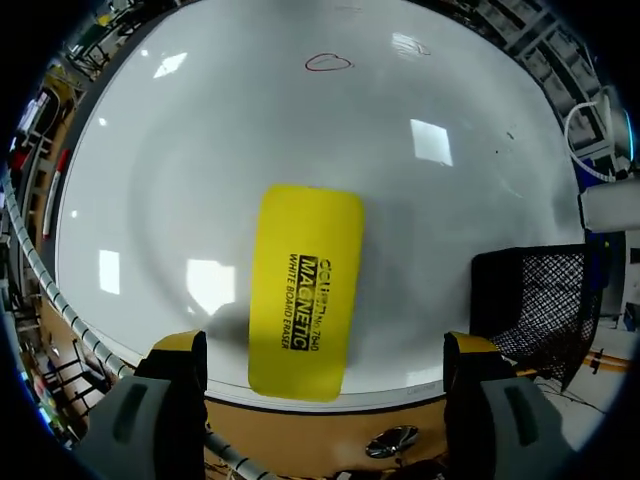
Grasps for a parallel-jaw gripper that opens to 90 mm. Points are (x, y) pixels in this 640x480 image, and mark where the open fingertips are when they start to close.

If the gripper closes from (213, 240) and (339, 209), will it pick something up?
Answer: No

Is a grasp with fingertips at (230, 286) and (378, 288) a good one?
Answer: Yes

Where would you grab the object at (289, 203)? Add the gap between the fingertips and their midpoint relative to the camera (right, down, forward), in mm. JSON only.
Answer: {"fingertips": [[239, 290], [366, 304]], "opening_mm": 72, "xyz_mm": [-12, 30, 113]}

